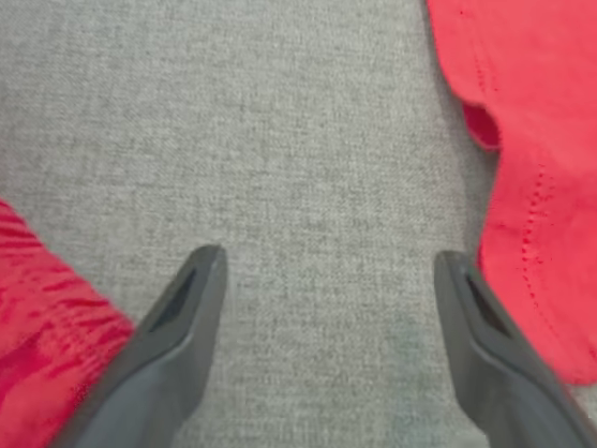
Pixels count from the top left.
- Need to know how much deeper pixel (506, 102) is than pixel (560, 266).
a) 4.3cm
b) 2.8cm
- b
- What's the length of the vector from pixel (393, 441) to pixel (506, 102)?
a) 3.5cm
b) 10.2cm
c) 6.0cm
d) 17.3cm
- b
- Work out how far pixel (522, 242) is from the camera's viewpoint.
a) 7.0cm
b) 4.0cm
c) 21.7cm
d) 12.3cm
- d
- If I'm looking through this camera, how far away is pixel (238, 234)?
a) 25.1cm
b) 17.4cm
c) 8.4cm
d) 12.1cm
- d
- At what distance from the camera does pixel (393, 441) appear?
a) 16.1cm
b) 10.3cm
- b
- Let me know the depth of pixel (300, 202).
a) 6.2cm
b) 12.8cm
c) 26.2cm
- b
